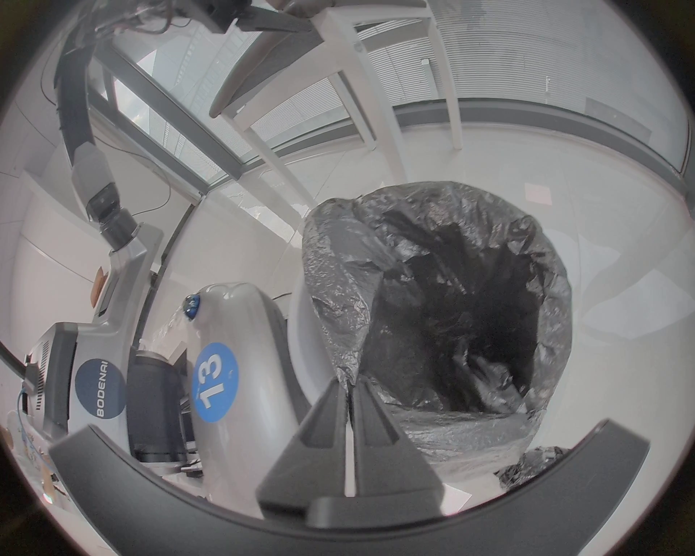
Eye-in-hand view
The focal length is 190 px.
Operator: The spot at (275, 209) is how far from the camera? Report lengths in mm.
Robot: Roughly 779 mm from the viewpoint.
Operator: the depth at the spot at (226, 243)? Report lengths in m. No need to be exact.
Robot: About 0.96 m from the camera.
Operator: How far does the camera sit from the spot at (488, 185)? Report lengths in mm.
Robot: It's roughly 356 mm from the lens.
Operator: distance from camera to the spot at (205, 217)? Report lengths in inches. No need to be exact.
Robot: The spot at (205, 217) sits about 62 in away.
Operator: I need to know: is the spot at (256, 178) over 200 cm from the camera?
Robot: Nope.
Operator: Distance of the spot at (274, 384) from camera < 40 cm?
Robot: Yep.
